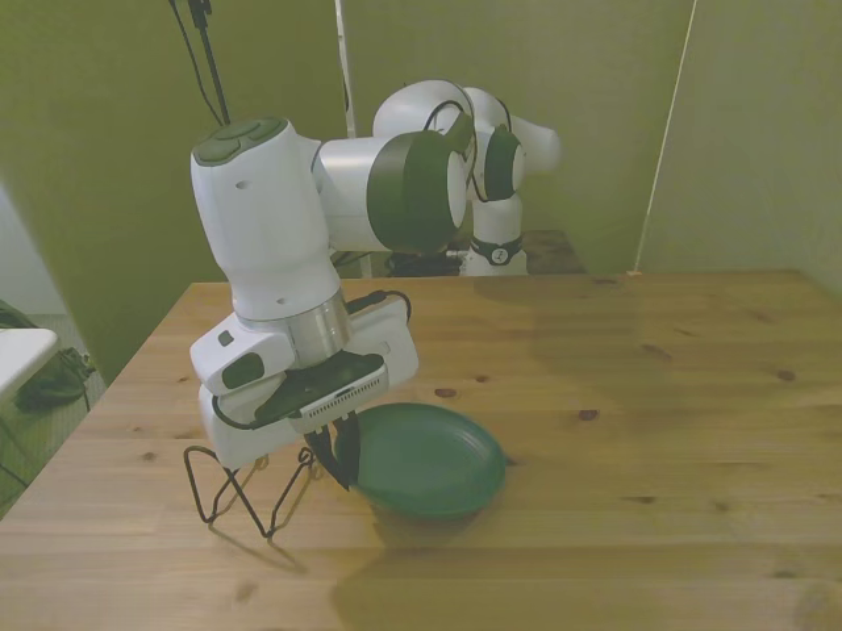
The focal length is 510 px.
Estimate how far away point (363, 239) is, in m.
0.42
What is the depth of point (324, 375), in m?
0.44
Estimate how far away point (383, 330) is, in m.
0.46
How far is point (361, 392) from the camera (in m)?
0.47
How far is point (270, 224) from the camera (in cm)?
34.5
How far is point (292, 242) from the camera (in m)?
0.36
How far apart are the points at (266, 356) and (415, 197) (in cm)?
16.3
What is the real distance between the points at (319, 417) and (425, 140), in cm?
25.1
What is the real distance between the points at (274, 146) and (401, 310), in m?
0.20
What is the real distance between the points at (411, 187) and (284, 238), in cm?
9.9
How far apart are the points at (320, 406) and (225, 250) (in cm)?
16.3
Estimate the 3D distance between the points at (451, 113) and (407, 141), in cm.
17.1
